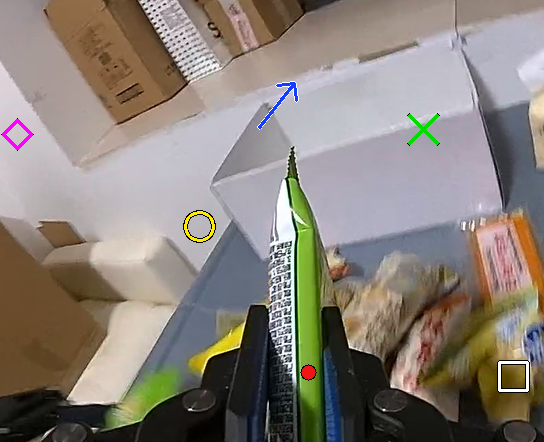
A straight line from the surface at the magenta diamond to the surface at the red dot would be 116 cm long.
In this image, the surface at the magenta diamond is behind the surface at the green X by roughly 65 cm.
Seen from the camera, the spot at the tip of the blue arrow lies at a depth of 58 cm.
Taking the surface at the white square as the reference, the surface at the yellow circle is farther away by 72 cm.
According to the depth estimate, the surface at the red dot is 9 cm from the camera.
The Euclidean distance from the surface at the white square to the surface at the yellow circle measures 78 cm.
